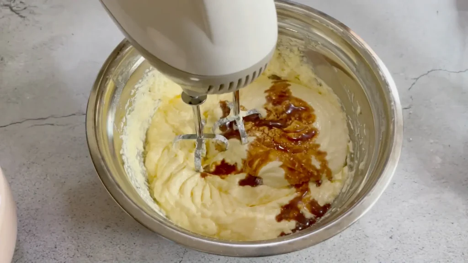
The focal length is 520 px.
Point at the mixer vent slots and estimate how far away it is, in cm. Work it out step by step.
Location: (239, 81)
Edge pixels: (208, 92), (268, 64)
Size in the image = sqrt((268 - 208)^2 + (92 - 64)^2) = 66 px
Physical size: about 4.7 cm
Distance from the camera = focal length * physical size / size in the image = 520 * 4.7 / 66 = 37.0 cm
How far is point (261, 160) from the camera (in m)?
0.509
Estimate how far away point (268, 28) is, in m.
0.359
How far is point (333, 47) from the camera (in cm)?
50.8
